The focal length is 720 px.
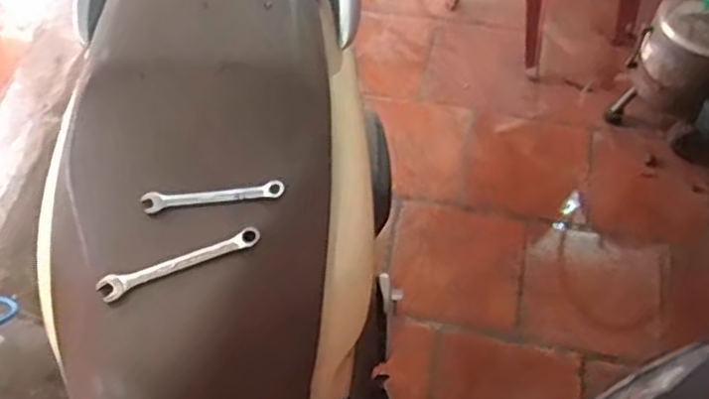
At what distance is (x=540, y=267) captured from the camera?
156.6 centimetres

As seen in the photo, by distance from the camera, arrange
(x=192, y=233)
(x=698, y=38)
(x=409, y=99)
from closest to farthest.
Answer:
(x=192, y=233)
(x=698, y=38)
(x=409, y=99)

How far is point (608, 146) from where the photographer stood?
1753 millimetres

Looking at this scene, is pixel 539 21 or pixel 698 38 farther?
pixel 539 21

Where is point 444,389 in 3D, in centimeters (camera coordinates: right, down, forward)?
(17.4, 36.9, 139.3)

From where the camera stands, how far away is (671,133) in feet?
5.66

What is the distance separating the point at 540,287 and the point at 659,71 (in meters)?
0.54

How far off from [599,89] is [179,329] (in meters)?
1.44

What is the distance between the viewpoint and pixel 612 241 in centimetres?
162.8

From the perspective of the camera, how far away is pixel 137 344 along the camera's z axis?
755mm

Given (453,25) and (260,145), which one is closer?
(260,145)

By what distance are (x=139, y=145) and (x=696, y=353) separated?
0.60 m

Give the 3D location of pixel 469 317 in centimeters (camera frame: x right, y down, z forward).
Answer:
(25.6, 26.2, 160.2)

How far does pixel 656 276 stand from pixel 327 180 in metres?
0.91

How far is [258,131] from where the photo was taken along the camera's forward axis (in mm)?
816

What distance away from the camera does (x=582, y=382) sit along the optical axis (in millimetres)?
1473

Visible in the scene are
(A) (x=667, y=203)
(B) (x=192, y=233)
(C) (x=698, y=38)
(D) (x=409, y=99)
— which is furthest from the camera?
(D) (x=409, y=99)

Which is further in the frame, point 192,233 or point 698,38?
point 698,38

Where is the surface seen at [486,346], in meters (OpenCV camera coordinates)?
(0.266, 0.299, 1.455)

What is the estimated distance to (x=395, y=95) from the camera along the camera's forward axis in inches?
72.66

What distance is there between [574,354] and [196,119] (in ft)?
3.36

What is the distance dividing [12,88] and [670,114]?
64.98 inches

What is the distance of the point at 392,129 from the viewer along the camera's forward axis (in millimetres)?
1810
